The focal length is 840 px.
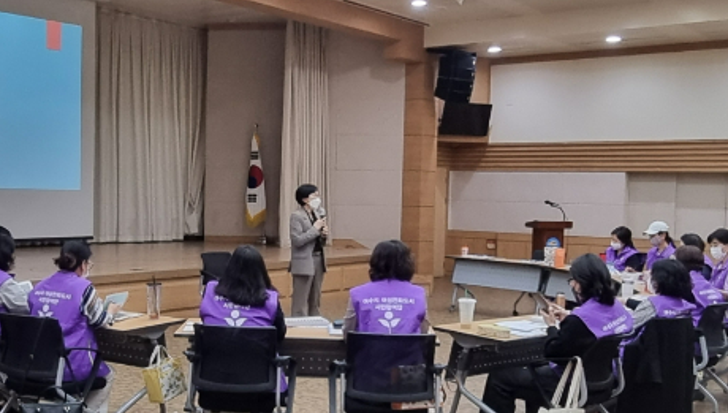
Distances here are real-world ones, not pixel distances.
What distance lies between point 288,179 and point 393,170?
5.04 ft

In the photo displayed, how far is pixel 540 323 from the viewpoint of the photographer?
5013mm

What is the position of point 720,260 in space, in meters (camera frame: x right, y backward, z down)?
(2.78, -6.65, 0.42)

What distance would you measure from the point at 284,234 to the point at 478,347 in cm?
827

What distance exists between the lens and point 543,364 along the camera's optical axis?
14.8 ft

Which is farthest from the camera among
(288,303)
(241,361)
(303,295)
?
(288,303)

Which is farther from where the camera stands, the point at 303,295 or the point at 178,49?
the point at 178,49

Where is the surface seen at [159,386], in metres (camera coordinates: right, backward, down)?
(-1.04, -4.22, 0.92)

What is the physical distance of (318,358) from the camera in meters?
4.42

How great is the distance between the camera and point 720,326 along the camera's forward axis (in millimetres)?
5764

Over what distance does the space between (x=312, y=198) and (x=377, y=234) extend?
494 cm

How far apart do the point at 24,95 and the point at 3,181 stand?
42.9 inches

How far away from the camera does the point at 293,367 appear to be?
4155 mm

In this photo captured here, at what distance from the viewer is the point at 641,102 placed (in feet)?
40.6

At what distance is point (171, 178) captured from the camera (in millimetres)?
13245

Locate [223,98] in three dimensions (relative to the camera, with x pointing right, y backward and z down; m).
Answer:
(-2.22, -13.24, -1.70)

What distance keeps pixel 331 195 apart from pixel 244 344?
28.9ft

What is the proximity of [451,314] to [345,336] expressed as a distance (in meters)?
6.09

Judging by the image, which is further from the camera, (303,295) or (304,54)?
(304,54)

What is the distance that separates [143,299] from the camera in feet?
27.5

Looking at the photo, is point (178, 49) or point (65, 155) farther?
point (178, 49)

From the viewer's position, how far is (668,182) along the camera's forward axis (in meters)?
12.5

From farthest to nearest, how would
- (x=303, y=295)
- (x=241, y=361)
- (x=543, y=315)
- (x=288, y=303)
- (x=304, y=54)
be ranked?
(x=304, y=54), (x=288, y=303), (x=303, y=295), (x=543, y=315), (x=241, y=361)
